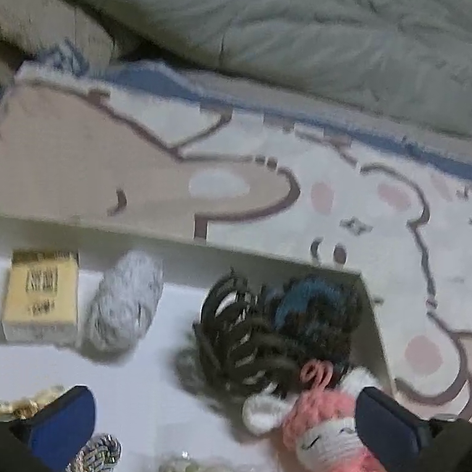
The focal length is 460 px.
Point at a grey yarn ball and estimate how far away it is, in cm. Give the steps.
Position in the image: (121, 313)
Endpoints: (97, 291), (154, 314)
Size in the image = √((154 − 97)² + (314 − 291)²) = 61 px
True size ≈ 4.3 cm
Depth = focal length × true size / size in the image = 460 × 4.3 / 61 = 32.4 cm
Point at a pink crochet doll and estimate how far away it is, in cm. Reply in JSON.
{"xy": [317, 422], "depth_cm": 27.4}
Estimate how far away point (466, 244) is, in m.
0.516
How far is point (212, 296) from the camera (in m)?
0.320
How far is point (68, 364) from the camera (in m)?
0.310
